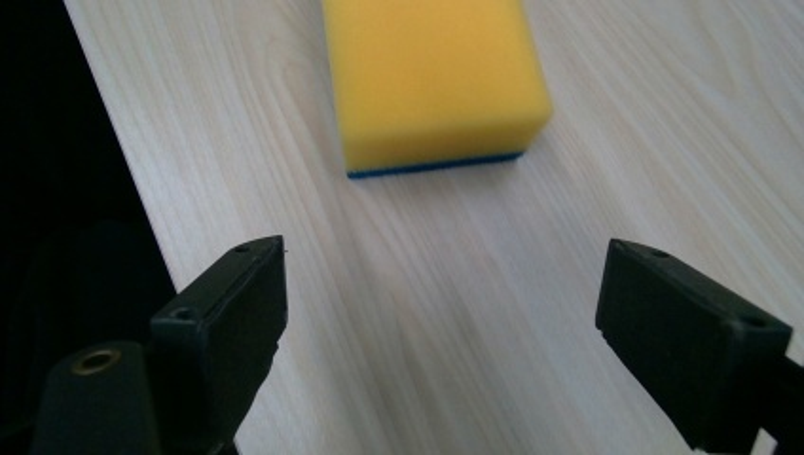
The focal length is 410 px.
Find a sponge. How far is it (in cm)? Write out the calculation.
Location: (442, 99)
Opposite edges: (335, 89), (538, 66)
Size in pixels = √((538 − 335)² + (89 − 66)²) = 204 px
Physical size ≈ 6.8 cm
Depth = focal length × physical size ÷ size in pixels = 410 × 6.8 ÷ 204 = 13.7 cm
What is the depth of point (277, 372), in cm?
14.2
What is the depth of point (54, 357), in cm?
24.2
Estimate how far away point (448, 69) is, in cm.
13.3
